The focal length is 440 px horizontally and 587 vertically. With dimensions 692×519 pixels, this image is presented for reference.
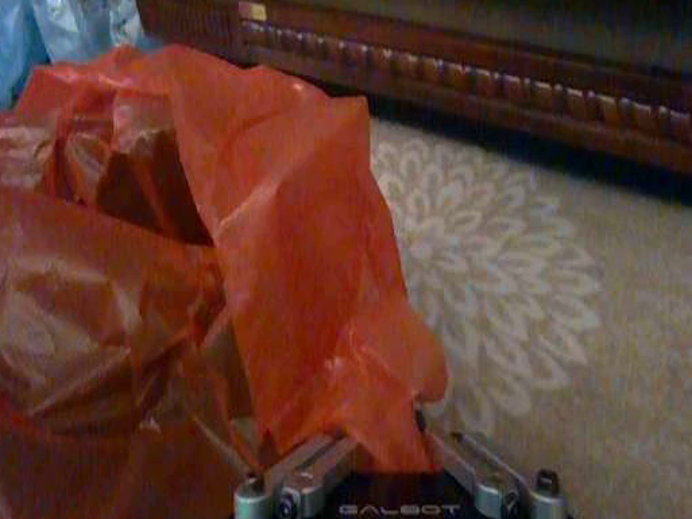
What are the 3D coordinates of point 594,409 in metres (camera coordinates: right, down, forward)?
(0.255, 0.115, 0.436)

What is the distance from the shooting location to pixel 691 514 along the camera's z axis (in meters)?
0.366

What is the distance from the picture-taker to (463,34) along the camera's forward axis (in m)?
0.612

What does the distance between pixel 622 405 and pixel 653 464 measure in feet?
0.171

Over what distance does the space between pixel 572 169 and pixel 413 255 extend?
0.304m

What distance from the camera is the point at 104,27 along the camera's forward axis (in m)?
0.925

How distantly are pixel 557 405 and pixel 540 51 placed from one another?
34.2 centimetres

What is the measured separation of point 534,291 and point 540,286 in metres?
0.012

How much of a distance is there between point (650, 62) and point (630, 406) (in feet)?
1.013

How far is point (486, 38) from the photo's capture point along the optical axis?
1.963ft

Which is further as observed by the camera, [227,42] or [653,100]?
[227,42]

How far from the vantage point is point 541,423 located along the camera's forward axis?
43.2 cm

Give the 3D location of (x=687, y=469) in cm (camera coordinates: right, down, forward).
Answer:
(31.8, 14.7, 39.0)

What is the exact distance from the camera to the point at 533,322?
512 millimetres

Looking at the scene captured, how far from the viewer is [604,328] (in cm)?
49.8

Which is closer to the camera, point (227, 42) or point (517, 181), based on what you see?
point (517, 181)

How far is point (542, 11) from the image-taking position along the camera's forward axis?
1.807ft

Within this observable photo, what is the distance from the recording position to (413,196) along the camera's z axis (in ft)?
2.228

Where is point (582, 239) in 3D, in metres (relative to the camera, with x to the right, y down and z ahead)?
(0.325, -0.021, 0.593)

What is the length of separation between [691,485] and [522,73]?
40.4cm

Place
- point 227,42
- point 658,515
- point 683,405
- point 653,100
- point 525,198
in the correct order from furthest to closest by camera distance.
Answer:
point 227,42 > point 525,198 > point 653,100 > point 683,405 > point 658,515

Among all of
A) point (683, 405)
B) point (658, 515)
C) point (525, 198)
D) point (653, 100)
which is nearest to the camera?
point (658, 515)

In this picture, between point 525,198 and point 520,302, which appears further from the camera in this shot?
point 525,198
